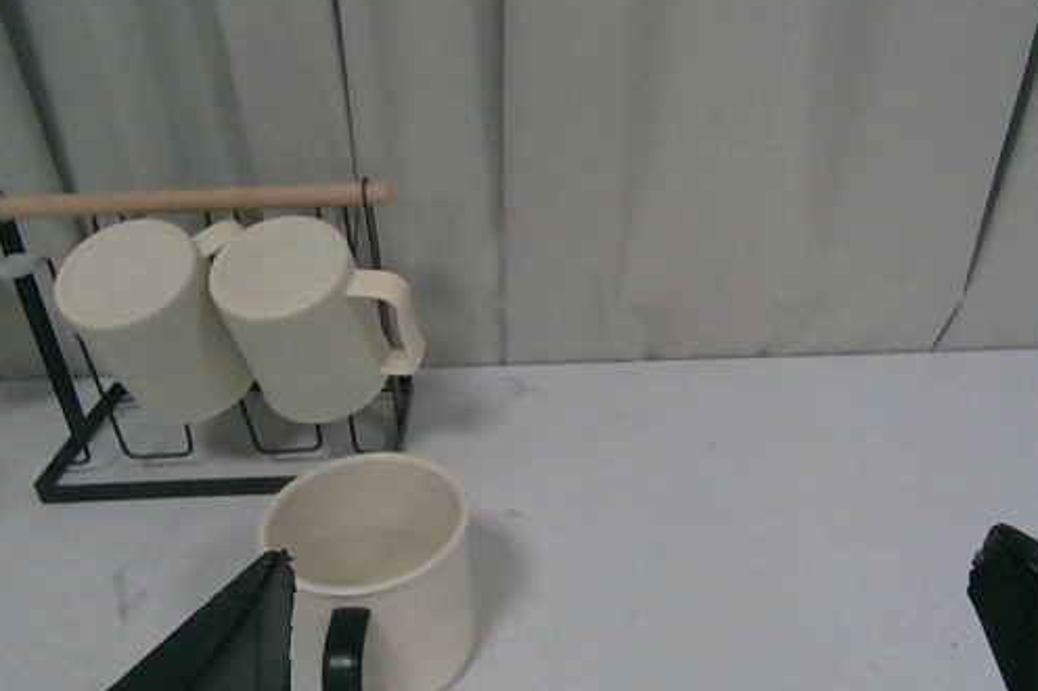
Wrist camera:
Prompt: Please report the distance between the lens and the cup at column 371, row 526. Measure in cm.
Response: That's 43.5 cm.

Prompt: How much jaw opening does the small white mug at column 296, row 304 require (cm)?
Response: Probably around 9.1 cm.

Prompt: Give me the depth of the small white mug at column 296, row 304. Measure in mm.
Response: The depth is 425 mm.

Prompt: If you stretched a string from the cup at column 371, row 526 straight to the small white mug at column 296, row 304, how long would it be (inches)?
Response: approx 4.8 in

